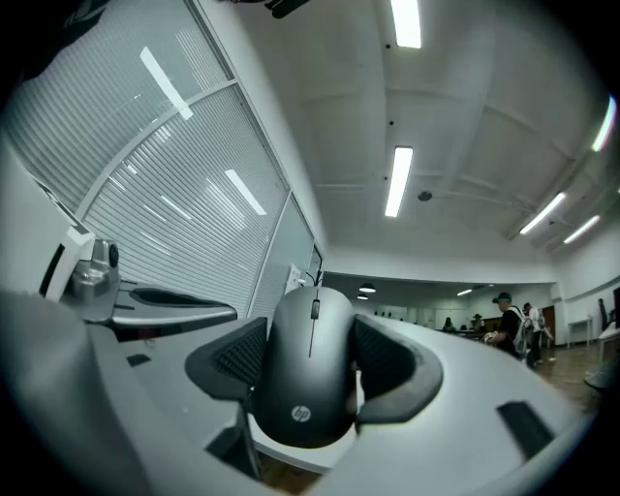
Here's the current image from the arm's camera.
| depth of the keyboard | Not found. |
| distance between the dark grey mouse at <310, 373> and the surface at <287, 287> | 1.56 m. |
